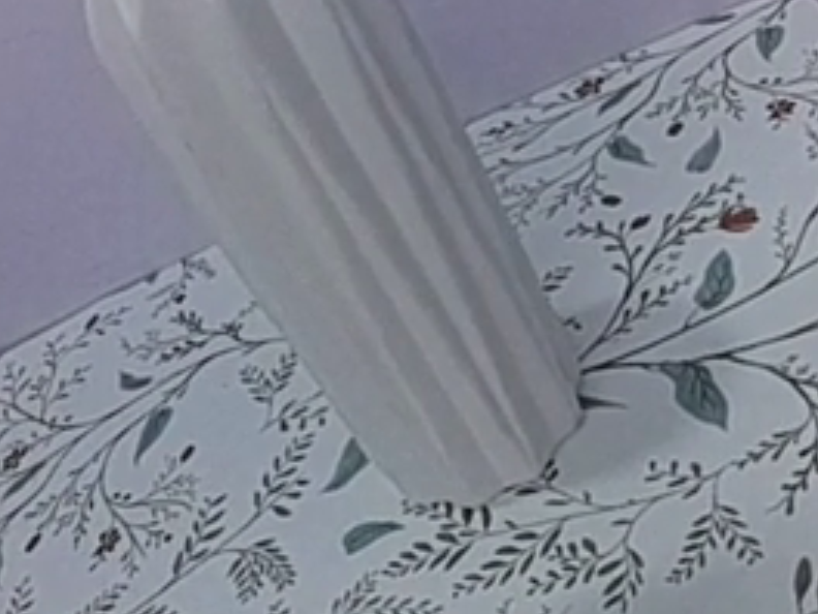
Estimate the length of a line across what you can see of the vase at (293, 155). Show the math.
Real span ≈ 7.3 cm
Endpoints: (200, 209), (434, 75)
Span in the image = √((434 - 200)² + (209 - 75)²) = 270 px
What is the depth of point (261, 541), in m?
0.372
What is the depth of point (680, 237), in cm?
41.7
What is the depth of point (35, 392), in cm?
50.1
